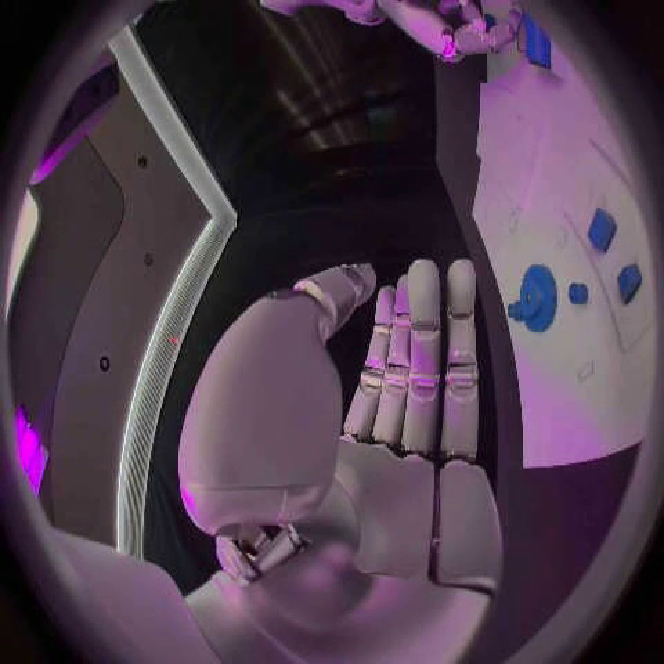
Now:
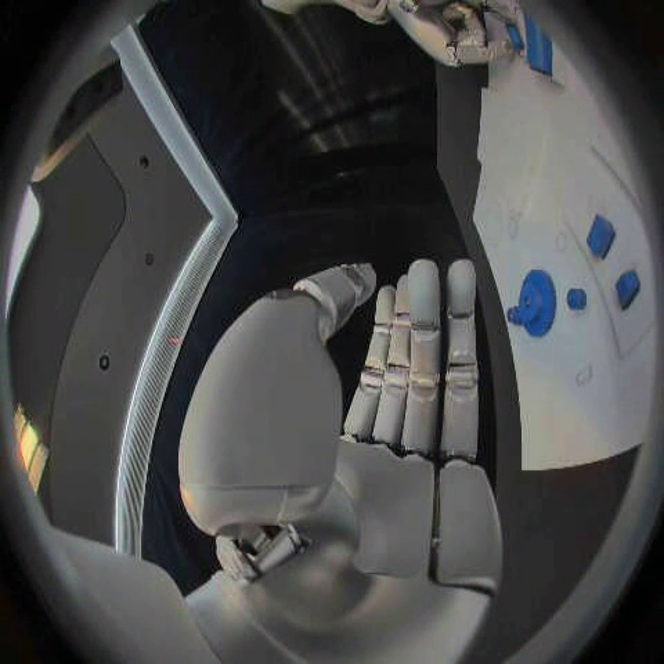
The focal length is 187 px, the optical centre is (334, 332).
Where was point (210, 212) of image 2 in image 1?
[209, 211]
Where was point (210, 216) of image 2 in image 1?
[209, 215]
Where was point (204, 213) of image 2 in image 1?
[203, 213]
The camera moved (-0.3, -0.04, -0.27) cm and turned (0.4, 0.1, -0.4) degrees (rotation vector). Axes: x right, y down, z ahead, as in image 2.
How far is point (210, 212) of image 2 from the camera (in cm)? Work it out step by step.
In image 1: (209, 211)
Lens distortion: too large to triangulate
Depth by eye ≈ 149.0 cm
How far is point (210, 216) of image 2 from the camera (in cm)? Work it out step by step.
In image 1: (209, 215)
Lens distortion: too large to triangulate
Depth by eye ≈ 149.9 cm
